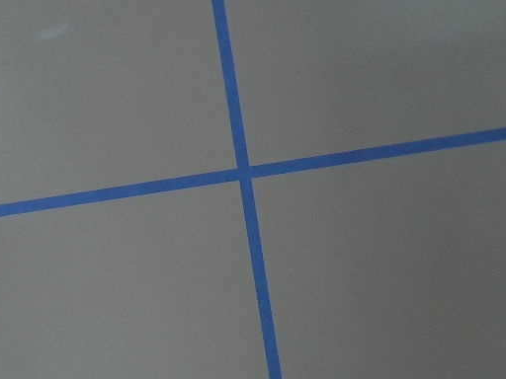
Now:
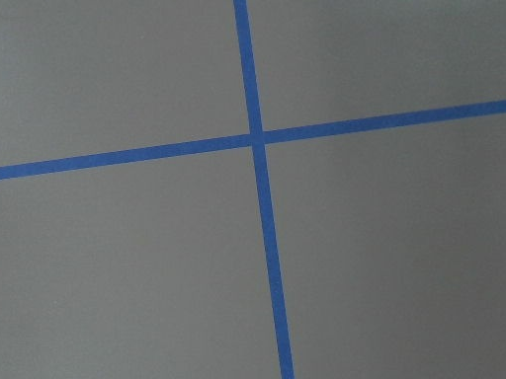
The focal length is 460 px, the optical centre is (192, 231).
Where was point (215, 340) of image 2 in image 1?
[208, 368]
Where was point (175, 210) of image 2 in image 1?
[167, 243]
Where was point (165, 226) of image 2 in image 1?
[158, 258]
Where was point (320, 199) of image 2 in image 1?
[306, 230]
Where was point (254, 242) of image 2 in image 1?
[243, 272]
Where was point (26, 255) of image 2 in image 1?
[24, 289]
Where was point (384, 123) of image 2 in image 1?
[365, 156]
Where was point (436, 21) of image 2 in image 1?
[411, 58]
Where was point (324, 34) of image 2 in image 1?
[305, 72]
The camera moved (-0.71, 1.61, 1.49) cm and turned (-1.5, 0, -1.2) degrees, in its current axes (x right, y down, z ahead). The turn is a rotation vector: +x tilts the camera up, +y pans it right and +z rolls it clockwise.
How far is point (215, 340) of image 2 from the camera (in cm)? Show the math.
Match in image 1: (208, 368)
Lens distortion: small
Without the rotation = (208, 368) rotated by (1.5, 0, 1.2) degrees = (205, 355)
Shift in y = 355 - 340 = 15 px
Pixels from centre = 355 - 231 = 124 px
Depth = (focal length * move down - pixels from centre * move ahead) / shift = (460 * 1.61 - 124 * 1.49) / 15 = (740.6 - 184.76) / 15 = 555.84 / 15 = 37.1 cm
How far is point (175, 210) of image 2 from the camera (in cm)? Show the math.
Match in image 1: (167, 243)
Lens distortion: small
Without the rotation = (167, 243) rotated by (1.5, 0, 1.2) degrees = (167, 230)
Shift in y = 230 - 210 = 20 px
Pixels from centre = 230 - 231 = -1 px
Depth = (focal length * move down - pixels from centre * move ahead) / shift = (460 * 1.61 - (-1) * 1.49) / 20 = (740.6 - (-1.49)) / 20 = 742.09 / 20 = 37.1 cm
